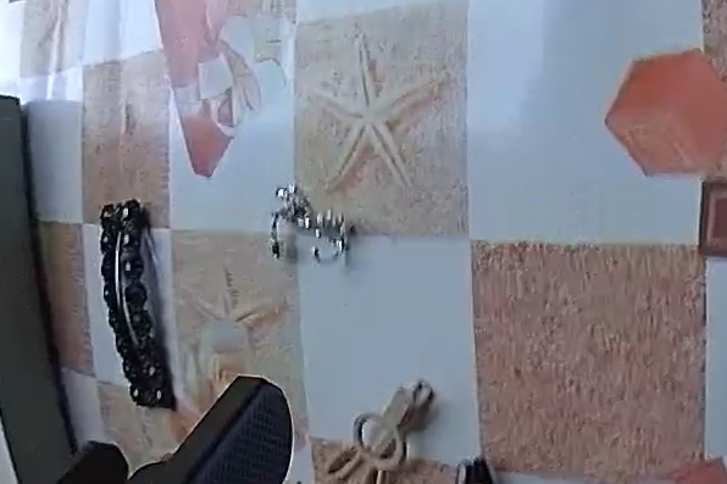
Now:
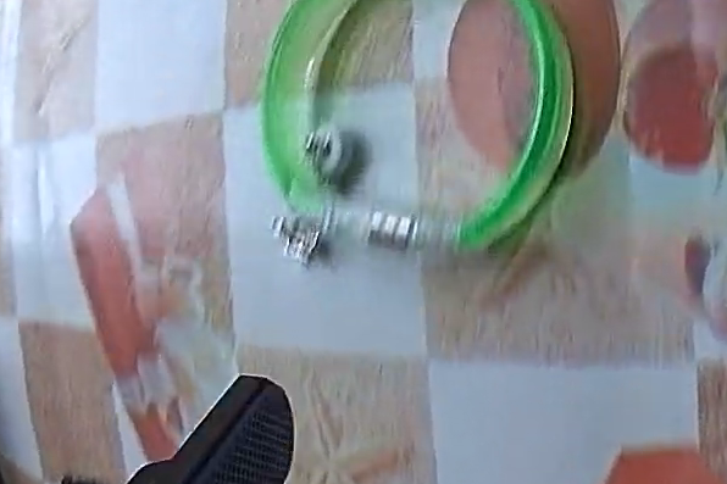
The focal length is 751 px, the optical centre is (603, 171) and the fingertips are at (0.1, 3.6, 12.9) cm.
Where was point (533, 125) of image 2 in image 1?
out of view
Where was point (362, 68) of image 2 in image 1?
out of view
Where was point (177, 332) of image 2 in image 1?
[241, 27]
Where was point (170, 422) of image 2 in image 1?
[220, 115]
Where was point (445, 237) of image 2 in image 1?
out of view
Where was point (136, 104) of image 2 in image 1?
out of view
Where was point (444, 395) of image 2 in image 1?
[480, 25]
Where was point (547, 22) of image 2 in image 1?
out of view
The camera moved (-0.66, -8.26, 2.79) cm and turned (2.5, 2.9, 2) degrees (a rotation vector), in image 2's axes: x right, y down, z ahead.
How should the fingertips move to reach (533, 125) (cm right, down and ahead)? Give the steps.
In image 1: out of view, so can't triangulate
Depth by eye ≈ 15.3 cm
Right of the camera = (x - centre x) × depth / focal length = (533 - 603) × 15.3 / 751 = -1.4 cm
Down from the camera = (y - centre y) × depth / focal length = (125 - 171) × 15.3 / 751 = -0.9 cm
Offset = (right, down, depth) - fingertips = (-1.4, -0.9, 15.3) - (0.1, 3.6, 12.9) = (-1.5, -4.5, 2.4) cm
Is that point where the fingertips would close? no
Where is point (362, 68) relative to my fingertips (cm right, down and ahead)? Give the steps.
In image 1: out of view, so can't triangulate
Depth by eye ≈ 18.0 cm
Right of the camera ≈ -6.0 cm
Down from the camera ≈ -2.6 cm
Offset = (right, down, depth) - fingertips = (-6.0, -2.6, 18.0) - (0.1, 3.6, 12.9) = (-6.1, -6.2, 5.1) cm
Is that point where the fingertips would close? no
